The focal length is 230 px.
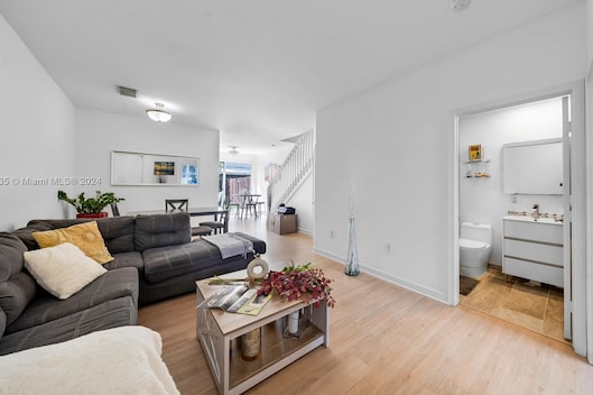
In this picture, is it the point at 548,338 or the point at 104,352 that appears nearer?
the point at 104,352

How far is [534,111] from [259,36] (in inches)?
146

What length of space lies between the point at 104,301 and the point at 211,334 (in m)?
0.91

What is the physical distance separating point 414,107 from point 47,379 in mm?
3254

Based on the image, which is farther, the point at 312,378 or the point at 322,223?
the point at 322,223

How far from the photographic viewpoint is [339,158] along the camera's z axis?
12.3 feet

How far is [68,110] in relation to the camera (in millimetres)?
4187

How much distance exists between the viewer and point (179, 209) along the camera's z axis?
15.9ft

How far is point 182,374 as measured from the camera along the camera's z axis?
1732 mm

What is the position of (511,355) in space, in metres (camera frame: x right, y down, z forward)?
(1.66, 1.19, 1.69)

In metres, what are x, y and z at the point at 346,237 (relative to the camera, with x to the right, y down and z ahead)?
(0.85, 0.61, 3.66)

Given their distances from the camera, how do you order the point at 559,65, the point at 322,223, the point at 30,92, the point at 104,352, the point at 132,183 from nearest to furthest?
1. the point at 104,352
2. the point at 559,65
3. the point at 30,92
4. the point at 322,223
5. the point at 132,183

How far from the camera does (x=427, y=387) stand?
150 centimetres

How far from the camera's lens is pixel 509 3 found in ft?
5.00

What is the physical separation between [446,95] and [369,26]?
45.4 inches

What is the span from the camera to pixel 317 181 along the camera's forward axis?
426 centimetres

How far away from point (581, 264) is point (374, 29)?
8.30 ft

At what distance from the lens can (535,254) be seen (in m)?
2.52

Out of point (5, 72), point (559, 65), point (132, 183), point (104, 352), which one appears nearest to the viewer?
point (104, 352)

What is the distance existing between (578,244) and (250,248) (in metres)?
3.20

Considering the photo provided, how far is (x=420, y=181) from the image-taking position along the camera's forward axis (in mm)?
2568

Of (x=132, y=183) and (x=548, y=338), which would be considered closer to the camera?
(x=548, y=338)

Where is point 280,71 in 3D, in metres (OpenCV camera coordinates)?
(-0.16, -1.58, 2.76)
